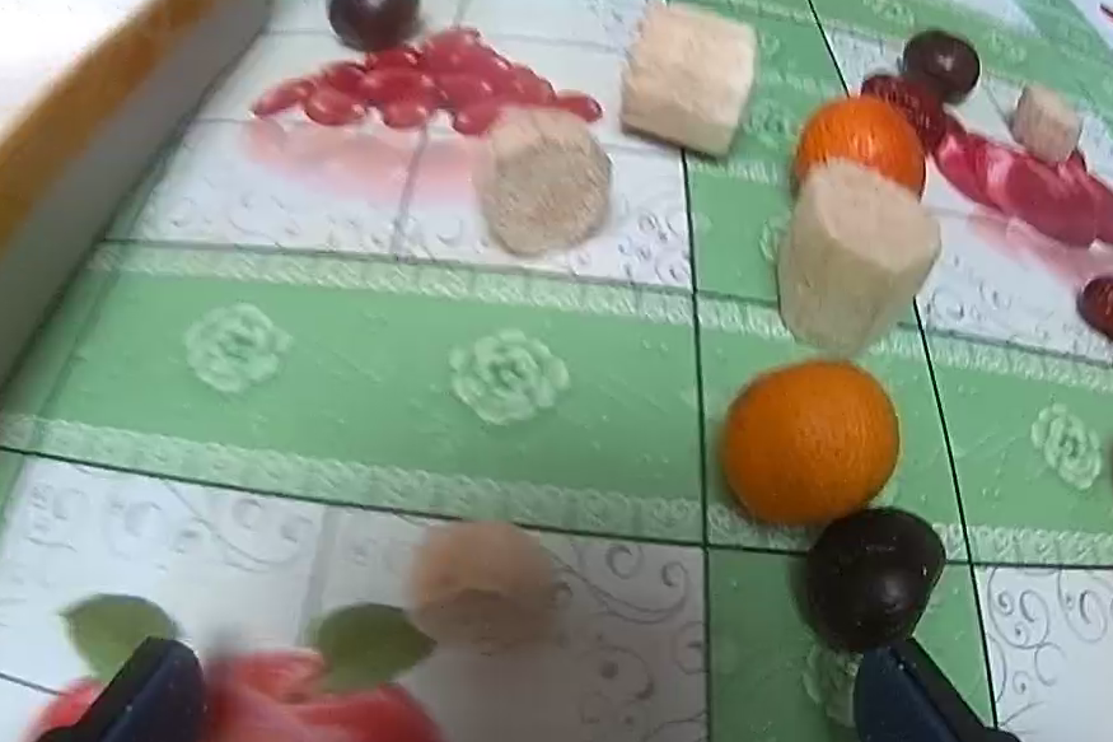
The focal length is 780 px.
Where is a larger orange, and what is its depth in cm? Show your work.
Position in the image: (810, 439)
Edges: (810, 360), (810, 523)
Size in pixels = 523 − 360 = 163 px
Actual size ≈ 2.7 cm
Distance from the camera = focal length × actual size / size in pixels = 780 × 2.7 / 163 = 12.9 cm
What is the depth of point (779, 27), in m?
0.239
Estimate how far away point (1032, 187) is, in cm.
20.8
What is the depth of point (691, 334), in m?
0.164
